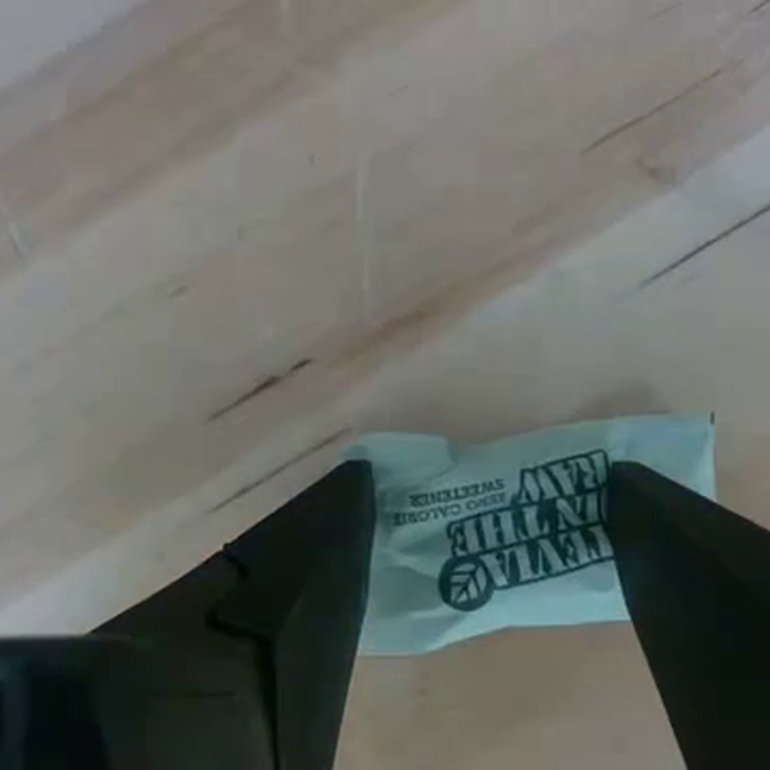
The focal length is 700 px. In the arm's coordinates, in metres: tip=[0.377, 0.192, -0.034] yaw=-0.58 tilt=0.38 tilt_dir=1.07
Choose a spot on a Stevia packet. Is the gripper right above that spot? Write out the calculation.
Stevia packet: pixel (529, 527)
Going straight down, the gripper lands at: (506, 501)
Offset right in the picture ≈ 0.003 m
Offset up in the picture ≈ -0.003 m
Picture right, in the arm's axes = (cos(yaw), sin(yaw)) = (cos(-0.58), sin(-0.58)) = (0.836, -0.548)
Picture up, in the arm's axes = (-sin(yaw), cos(yaw)) = (0.548, 0.836)
Move = offset right × picture right + offset up × picture up = 0.003 × (0.836, -0.548) + (-0.003) × (0.548, 0.836) = (0.001, -0.004) m
Target = tip + move = (0.377, 0.192) + (0.001, -0.004) = (0.378, 0.188) m
Length of the move = √(0.001² + (-0.004)²) = 0.004 m
Lined up (within 0.02 m)? 0.004 < 0.02, so yes
